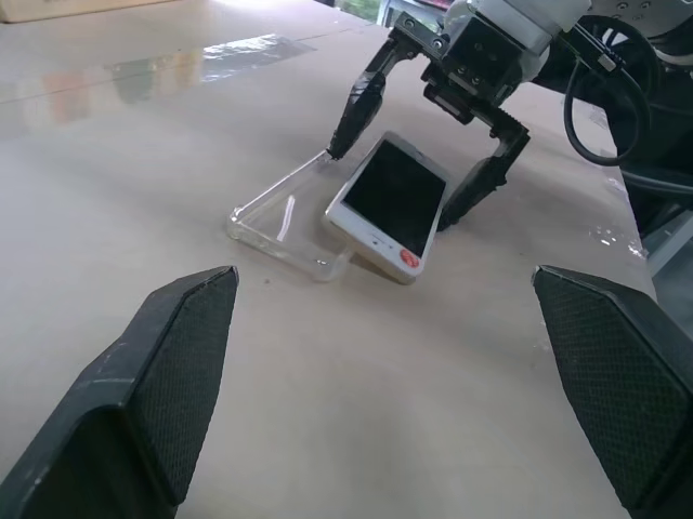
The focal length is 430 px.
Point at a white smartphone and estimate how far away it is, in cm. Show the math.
Location: (386, 211)
Endpoints: (353, 175), (433, 236)
Size in the image = sqrt((433 - 353)**2 + (236 - 175)**2) = 101 px
Real size ~ 5.3 cm
Depth = focal length * real size / size in the image = 430 * 5.3 / 101 = 22.6 cm
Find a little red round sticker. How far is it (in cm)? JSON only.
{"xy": [405, 254], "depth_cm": 20.5}
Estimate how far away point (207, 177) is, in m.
0.218
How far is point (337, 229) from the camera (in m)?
0.201
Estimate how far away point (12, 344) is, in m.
0.123
